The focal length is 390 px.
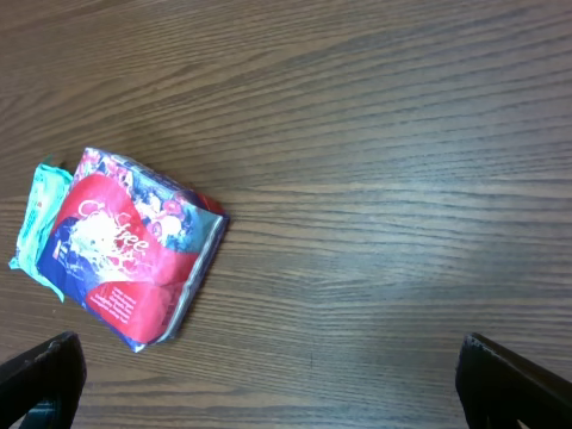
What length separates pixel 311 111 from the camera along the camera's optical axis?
31.7cm

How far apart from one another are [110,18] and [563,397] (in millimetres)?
474

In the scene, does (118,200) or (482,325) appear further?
(118,200)

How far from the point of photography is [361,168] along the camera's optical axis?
0.299 meters

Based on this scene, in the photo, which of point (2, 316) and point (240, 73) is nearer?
point (240, 73)

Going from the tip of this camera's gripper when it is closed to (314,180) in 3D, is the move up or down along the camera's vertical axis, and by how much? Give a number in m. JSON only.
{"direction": "up", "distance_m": 0.061}

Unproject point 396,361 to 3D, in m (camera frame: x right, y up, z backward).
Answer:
(0.077, -0.104, -0.276)

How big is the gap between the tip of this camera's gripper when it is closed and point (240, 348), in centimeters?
23.3

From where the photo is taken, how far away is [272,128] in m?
0.326

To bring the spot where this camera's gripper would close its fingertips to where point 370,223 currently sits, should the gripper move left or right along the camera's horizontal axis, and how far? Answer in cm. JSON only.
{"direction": "right", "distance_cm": 6.7}

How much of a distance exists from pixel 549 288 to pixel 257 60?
28.0 cm

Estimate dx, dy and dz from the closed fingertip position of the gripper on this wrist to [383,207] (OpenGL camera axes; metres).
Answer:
(0.076, 0.039, -0.196)

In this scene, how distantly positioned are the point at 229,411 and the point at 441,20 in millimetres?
346

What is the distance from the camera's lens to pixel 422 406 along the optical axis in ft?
0.879

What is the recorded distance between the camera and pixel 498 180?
27.0 cm

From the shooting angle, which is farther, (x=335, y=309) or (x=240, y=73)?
(x=240, y=73)

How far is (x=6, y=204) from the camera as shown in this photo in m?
0.418

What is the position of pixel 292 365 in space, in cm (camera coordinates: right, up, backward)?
(0.5, -11.6, -29.8)

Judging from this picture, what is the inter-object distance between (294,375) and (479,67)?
0.869ft

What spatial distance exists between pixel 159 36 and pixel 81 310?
28.2cm

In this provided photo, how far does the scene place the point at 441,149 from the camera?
28.3 centimetres

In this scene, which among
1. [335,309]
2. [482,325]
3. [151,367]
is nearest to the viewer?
[482,325]

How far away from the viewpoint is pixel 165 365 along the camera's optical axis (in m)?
0.332

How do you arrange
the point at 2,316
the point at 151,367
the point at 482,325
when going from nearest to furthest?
the point at 482,325
the point at 151,367
the point at 2,316

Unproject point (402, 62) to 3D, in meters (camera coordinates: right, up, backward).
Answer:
(0.089, 0.117, -0.299)

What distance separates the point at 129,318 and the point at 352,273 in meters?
0.170

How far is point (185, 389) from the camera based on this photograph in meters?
0.324
